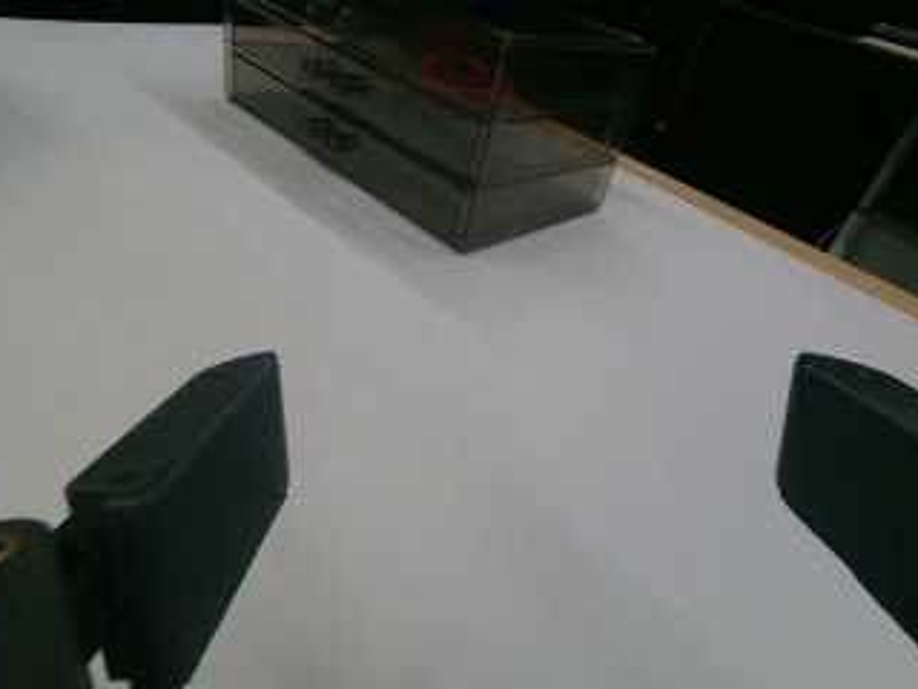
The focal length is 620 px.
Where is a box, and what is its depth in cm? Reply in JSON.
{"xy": [463, 110], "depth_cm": 28.9}
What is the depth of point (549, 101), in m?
0.305
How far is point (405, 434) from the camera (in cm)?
21.2
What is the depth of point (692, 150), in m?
1.947
